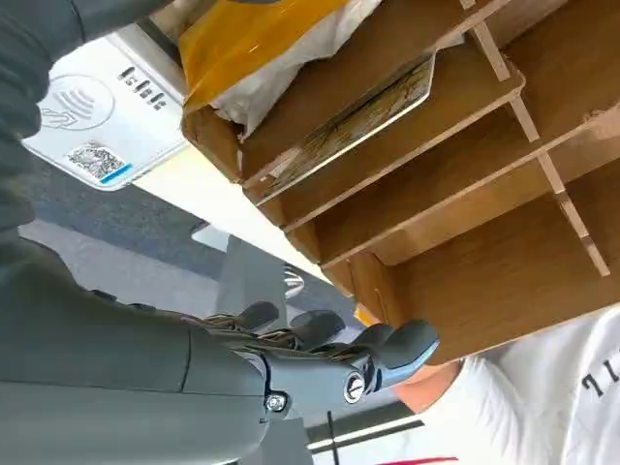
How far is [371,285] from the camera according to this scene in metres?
0.228

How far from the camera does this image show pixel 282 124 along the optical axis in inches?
6.58

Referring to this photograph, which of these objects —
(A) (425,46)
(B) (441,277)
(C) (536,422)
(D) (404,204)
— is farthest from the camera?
(C) (536,422)

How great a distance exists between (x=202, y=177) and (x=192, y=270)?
1.632 metres

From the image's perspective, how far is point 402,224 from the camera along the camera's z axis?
0.177 metres

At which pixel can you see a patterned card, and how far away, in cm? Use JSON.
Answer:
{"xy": [356, 127], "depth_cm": 13.5}

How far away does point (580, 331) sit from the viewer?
0.653 m

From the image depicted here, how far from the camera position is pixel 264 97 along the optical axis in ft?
0.543

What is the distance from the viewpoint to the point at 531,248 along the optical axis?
21.1 centimetres

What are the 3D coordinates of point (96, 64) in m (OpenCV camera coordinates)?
(-0.089, -0.070, 0.175)

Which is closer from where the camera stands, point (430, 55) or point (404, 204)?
point (430, 55)

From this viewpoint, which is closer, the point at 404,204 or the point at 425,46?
the point at 425,46

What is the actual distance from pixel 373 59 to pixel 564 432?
2.170 feet

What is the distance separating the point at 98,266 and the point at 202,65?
1.735 meters

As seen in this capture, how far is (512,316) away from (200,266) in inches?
67.46

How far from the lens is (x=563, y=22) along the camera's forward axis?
0.160m

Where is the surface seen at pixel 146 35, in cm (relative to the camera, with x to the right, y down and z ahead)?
(-7.0, -8.5, 18.0)

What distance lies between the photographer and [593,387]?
0.619 m
